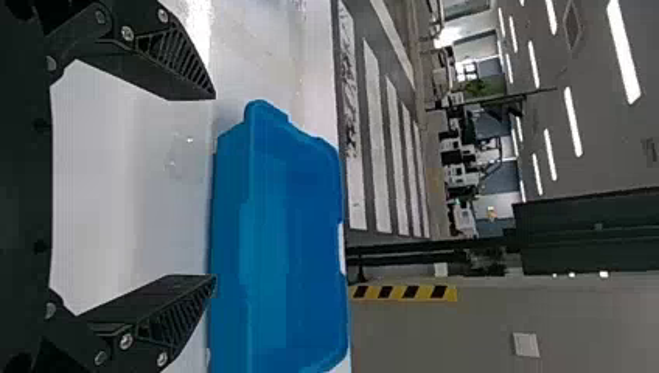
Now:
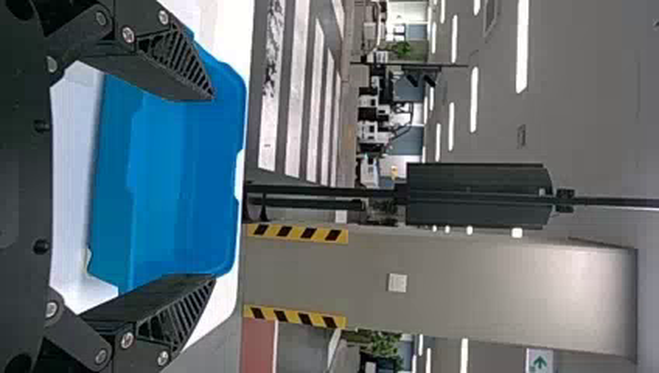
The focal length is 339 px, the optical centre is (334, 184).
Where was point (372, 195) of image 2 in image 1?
[477, 244]
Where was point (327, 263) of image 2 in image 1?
[436, 324]
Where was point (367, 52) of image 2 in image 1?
[441, 96]
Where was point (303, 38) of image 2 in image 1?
[377, 97]
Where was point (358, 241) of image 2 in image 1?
[468, 297]
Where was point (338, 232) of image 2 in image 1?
[443, 288]
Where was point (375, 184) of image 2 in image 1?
[473, 228]
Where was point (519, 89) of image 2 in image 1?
[632, 99]
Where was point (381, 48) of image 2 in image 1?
[454, 90]
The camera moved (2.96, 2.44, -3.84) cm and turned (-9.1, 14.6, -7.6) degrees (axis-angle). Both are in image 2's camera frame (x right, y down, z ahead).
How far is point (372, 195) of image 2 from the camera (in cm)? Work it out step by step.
In image 1: (477, 244)
Lens distortion: small
With the camera's turn undone = (477, 244) rotated by (9.1, -14.6, 7.6) degrees = (377, 199)
Parallax in x = 377 - 372 = 5 px, too small to triangulate
Estimated depth ≈ 174.6 cm
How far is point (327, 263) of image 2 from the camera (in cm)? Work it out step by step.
In image 1: (436, 324)
Lens distortion: small
With the camera's turn undone = (436, 324) rotated by (9.1, -14.6, 7.6) degrees = (330, 266)
Parallax in x = 330 - 327 = 3 px, too small to triangulate
Estimated depth ≈ 251.0 cm
